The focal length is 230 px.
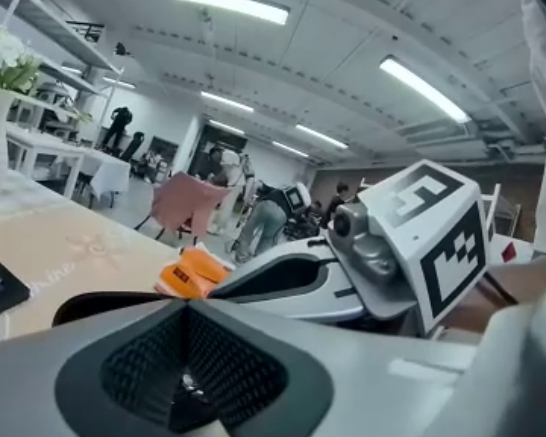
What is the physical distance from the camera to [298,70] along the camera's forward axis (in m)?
3.36

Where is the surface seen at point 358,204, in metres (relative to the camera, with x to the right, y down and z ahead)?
(0.069, -0.011, 0.193)

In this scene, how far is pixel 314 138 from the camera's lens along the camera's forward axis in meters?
5.00

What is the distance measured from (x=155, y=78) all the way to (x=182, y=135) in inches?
55.61

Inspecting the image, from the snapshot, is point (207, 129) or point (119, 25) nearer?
point (119, 25)

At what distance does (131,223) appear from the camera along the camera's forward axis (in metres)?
2.38

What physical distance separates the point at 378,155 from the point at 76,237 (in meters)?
5.93

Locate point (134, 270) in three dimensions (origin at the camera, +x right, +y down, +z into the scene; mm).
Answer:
(-214, 92, 319)

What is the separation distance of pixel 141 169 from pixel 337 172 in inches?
182.92

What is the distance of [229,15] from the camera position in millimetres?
2272

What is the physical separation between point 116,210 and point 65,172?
32.98 inches

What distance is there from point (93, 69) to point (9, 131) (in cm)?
248.1

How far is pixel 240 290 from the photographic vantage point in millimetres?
189

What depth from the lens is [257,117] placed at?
4616 millimetres

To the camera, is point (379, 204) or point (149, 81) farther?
point (149, 81)

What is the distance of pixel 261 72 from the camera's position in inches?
132.31

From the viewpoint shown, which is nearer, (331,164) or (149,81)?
(149,81)

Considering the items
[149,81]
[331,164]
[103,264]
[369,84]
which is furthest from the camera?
[331,164]

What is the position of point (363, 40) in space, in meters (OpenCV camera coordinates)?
(1.177, -1.918, 2.255)

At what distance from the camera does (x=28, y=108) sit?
252.6cm

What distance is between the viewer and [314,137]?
497.8cm

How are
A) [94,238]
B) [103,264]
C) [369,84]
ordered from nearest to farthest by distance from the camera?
[103,264], [94,238], [369,84]

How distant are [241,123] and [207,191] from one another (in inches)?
122.95
